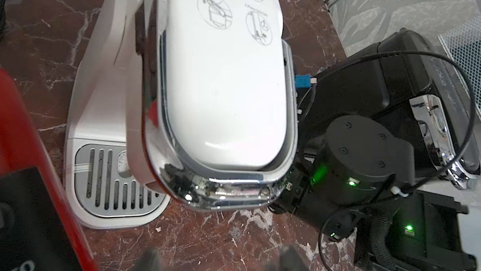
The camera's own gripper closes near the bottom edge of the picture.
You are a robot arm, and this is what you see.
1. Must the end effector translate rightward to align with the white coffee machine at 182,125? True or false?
false
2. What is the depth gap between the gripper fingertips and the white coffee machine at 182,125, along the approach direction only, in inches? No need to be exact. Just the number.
2
